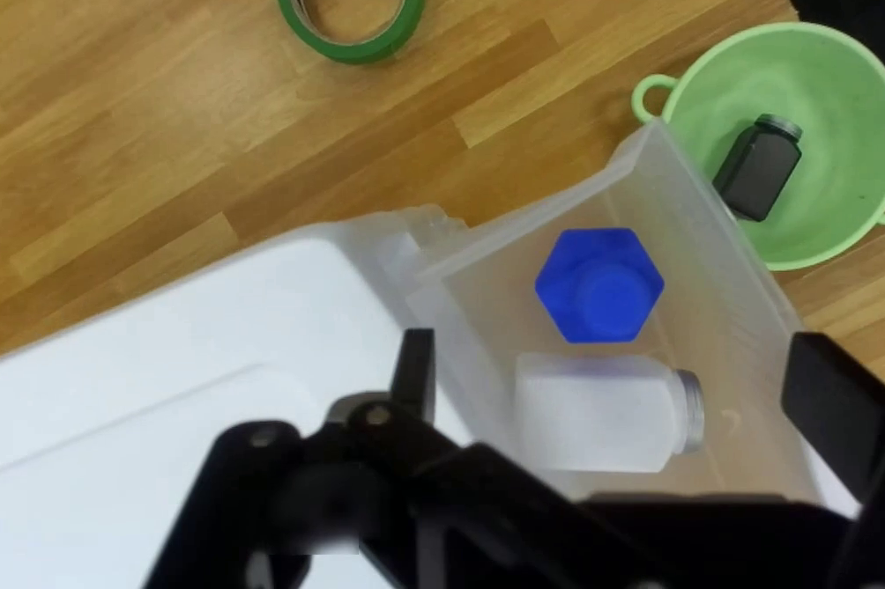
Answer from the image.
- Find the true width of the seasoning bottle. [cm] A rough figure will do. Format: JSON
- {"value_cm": 4}
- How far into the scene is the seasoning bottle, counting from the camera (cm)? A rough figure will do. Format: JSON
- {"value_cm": 23}
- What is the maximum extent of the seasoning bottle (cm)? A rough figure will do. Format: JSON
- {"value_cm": 7}
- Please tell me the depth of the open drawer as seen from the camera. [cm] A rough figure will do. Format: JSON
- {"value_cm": 21}
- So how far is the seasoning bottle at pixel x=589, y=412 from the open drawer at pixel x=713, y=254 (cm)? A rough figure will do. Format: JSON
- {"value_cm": 7}
